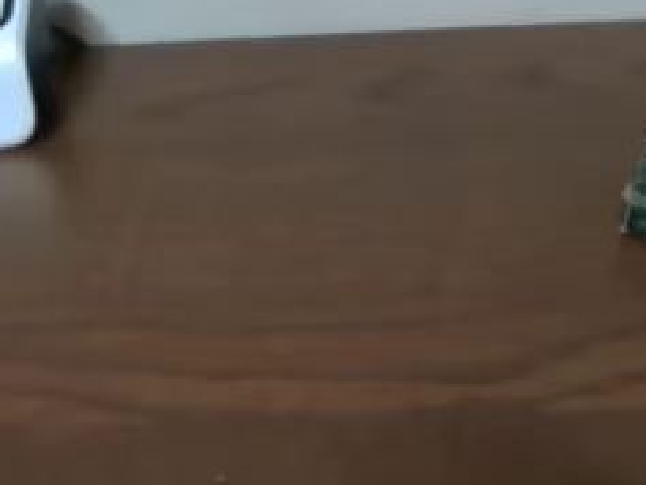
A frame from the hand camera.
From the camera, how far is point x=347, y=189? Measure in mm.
446 mm
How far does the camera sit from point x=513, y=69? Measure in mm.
546 mm
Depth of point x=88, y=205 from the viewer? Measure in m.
0.45 m
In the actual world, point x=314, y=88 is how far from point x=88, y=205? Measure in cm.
16 cm
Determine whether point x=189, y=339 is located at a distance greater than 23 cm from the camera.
yes
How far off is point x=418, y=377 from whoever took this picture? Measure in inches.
13 in
